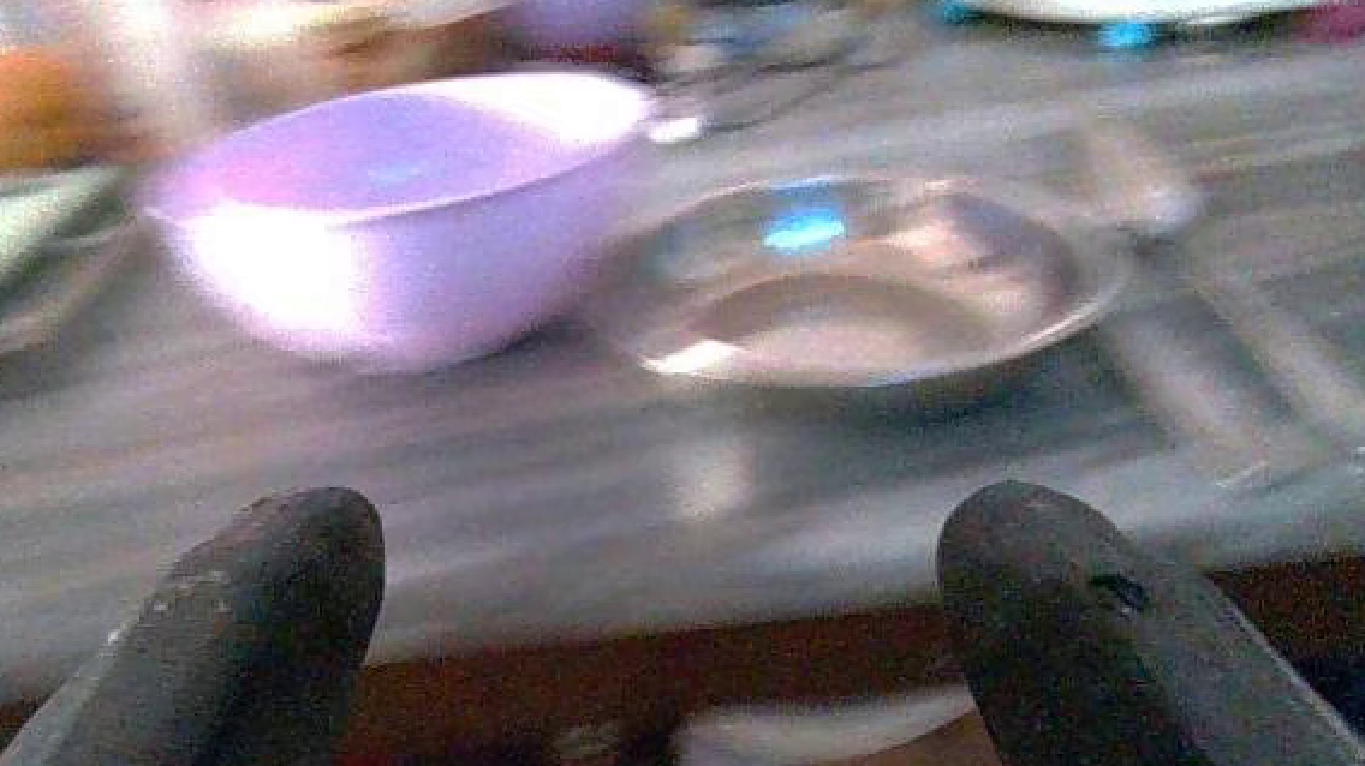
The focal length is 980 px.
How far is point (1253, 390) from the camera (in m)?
0.25
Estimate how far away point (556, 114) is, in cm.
33.0
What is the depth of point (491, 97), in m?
0.34
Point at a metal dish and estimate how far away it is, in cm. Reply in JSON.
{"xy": [883, 291], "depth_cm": 29.8}
